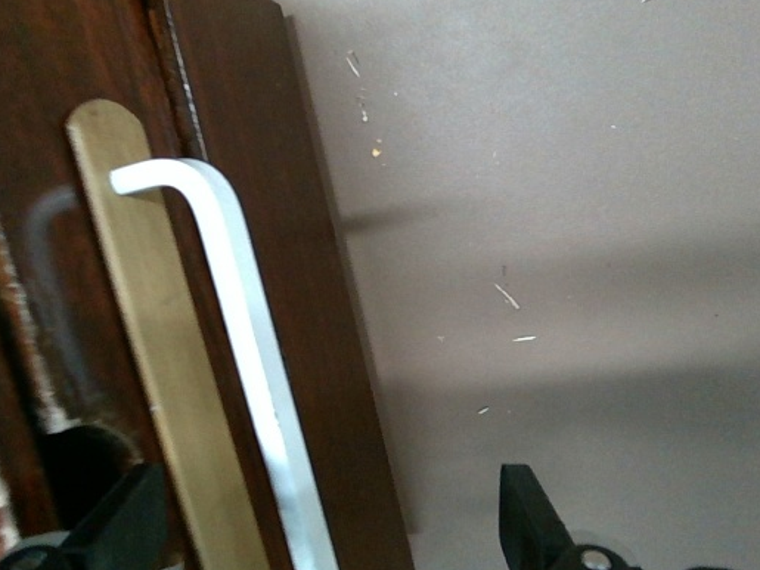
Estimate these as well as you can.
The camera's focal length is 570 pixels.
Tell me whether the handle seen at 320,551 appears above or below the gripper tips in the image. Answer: Below
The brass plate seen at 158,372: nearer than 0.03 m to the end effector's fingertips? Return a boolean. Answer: False
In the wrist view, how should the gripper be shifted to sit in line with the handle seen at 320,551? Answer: 0.004 m left / 0.027 m down
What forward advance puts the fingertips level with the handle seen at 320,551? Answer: 0.007 m
